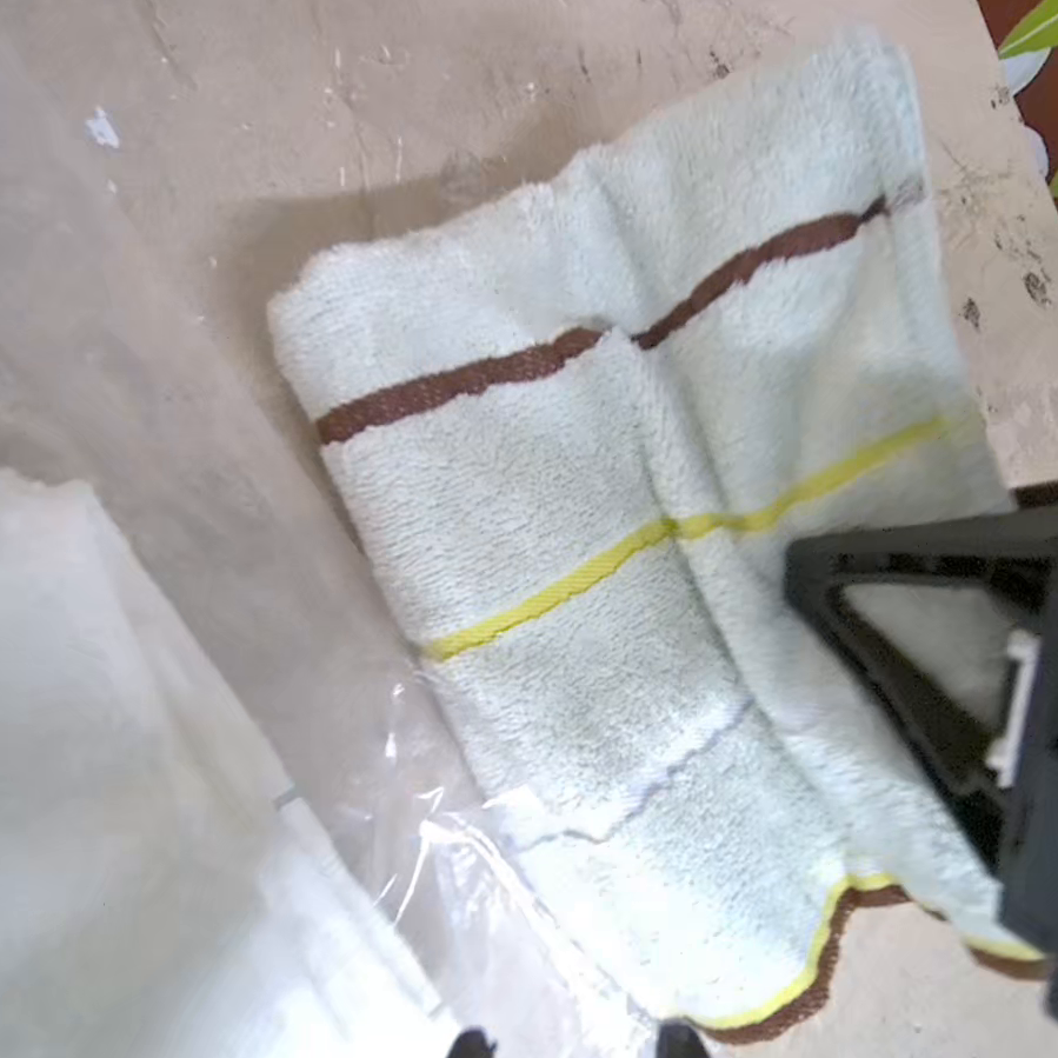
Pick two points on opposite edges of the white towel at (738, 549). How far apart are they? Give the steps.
Real size ≈ 18.4 cm
Opposite edges: (572, 161), (882, 885)
Size in the image = √((882 - 572)² + (885 - 161)²) = 788 px
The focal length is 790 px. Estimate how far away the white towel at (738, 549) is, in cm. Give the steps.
Depth = focal length · real size / size in the image = 790 · 18.4 / 788 = 18.4 cm
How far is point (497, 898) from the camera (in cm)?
19.2
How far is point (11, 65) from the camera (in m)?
0.17
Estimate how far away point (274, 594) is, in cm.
17.7
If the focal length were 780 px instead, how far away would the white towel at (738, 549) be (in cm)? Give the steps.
Depth = focal length · real size / size in the image = 780 · 18.4 / 788 = 18.2 cm
